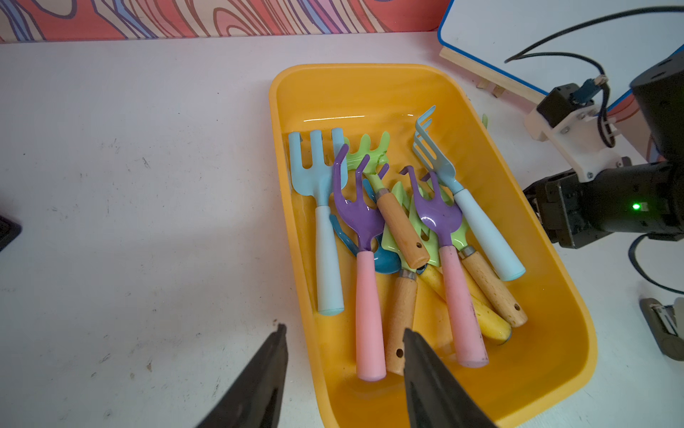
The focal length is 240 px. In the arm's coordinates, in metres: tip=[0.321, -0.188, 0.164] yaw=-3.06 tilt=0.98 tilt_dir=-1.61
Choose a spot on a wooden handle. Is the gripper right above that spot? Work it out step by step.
Wooden handle: pixel (409, 243)
Spot straight below the gripper: (321, 347)
Error right in the image ≈ 0.085 m
Error up in the image ≈ 0.085 m
Image right, in the arm's axes = (cos(yaw), sin(yaw)) = (cos(-3.06), sin(-3.06)) = (-0.997, -0.082)
Image up, in the arm's axes = (-sin(yaw), cos(yaw)) = (0.082, -0.997)
Move = error right × image right + error up × image up = 0.085 × (-0.997, -0.082) + 0.085 × (0.082, -0.997) = (-0.078, -0.092) m
Target = tip + move = (0.321, -0.188) + (-0.078, -0.092) = (0.243, -0.280) m
Distance to move = √((-0.078)² + (-0.092)²) = 0.121 m
Lined up (within 0.02 m)? 0.121 ≥ 0.02, so no
